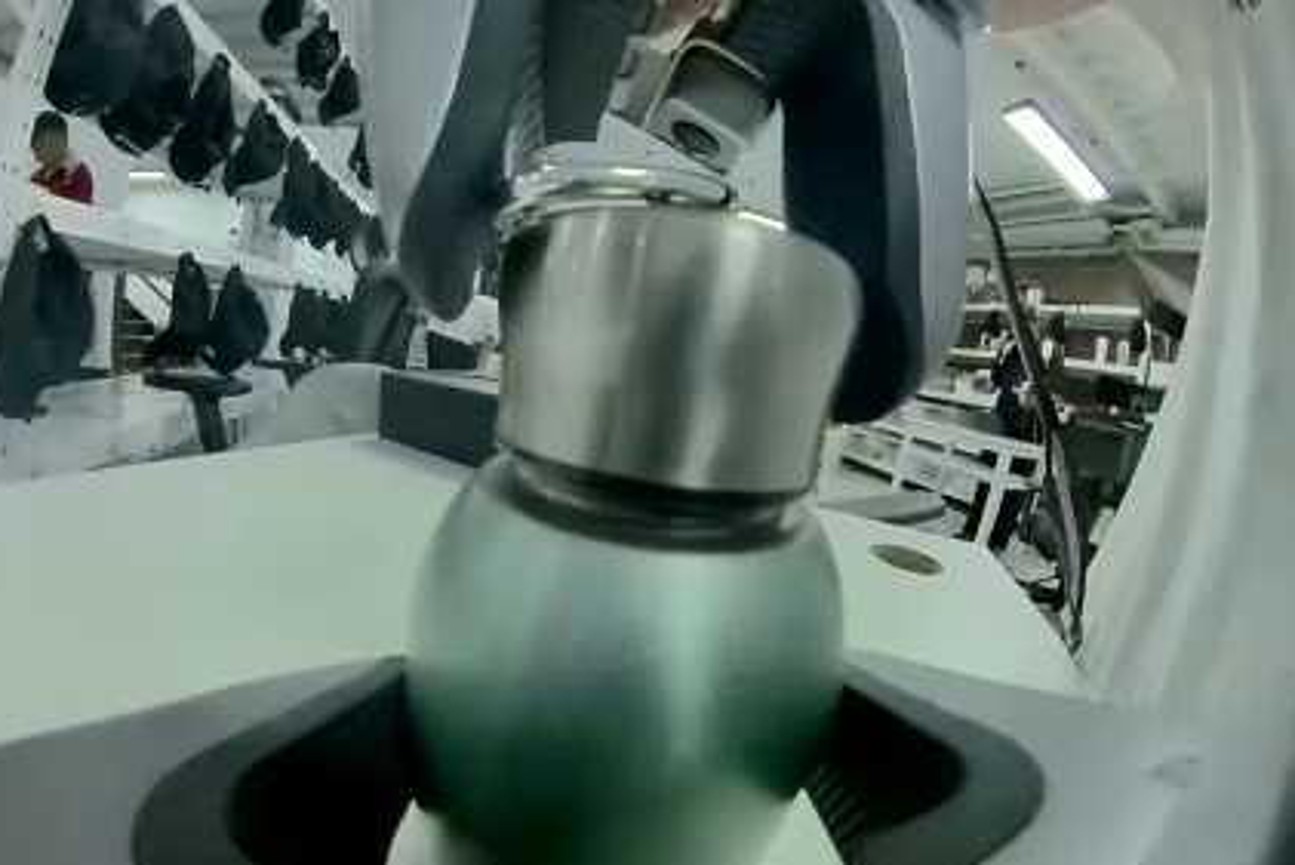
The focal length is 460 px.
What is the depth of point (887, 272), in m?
0.07
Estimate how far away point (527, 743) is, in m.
0.07
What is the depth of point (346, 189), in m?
1.59
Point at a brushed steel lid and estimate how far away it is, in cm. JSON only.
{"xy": [678, 343], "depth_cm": 6.2}
